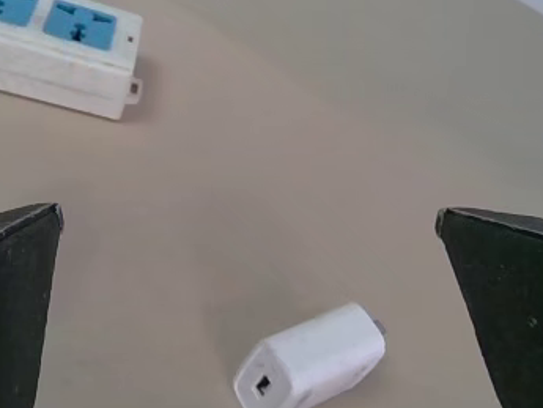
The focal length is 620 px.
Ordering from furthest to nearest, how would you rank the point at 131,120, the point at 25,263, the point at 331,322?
the point at 131,120
the point at 331,322
the point at 25,263

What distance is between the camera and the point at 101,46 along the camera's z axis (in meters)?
0.30

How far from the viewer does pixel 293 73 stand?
43.4 cm

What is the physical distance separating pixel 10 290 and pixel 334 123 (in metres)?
0.35

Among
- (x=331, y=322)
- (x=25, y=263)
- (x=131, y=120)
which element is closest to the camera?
(x=25, y=263)

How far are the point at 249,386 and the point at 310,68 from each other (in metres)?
0.27

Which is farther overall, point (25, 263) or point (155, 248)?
point (155, 248)

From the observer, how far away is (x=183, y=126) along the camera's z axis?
34.7 centimetres

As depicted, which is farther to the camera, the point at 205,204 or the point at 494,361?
the point at 205,204

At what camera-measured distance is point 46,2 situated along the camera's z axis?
1.012 ft

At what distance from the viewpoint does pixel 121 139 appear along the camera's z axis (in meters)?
0.32

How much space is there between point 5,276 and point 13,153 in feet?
0.75

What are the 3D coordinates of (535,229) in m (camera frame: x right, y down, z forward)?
(0.033, 0.003, 0.082)

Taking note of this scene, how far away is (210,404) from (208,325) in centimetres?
3.5

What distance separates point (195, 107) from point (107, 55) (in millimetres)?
75

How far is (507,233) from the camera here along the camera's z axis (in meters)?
0.09

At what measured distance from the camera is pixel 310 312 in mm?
293

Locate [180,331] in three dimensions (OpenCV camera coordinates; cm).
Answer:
(-3.8, 5.3, 26.0)

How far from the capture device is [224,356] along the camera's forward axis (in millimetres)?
261

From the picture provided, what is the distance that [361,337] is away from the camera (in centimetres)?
25.1

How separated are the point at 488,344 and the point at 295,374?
144mm

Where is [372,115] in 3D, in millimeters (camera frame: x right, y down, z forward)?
(70, -62, 442)
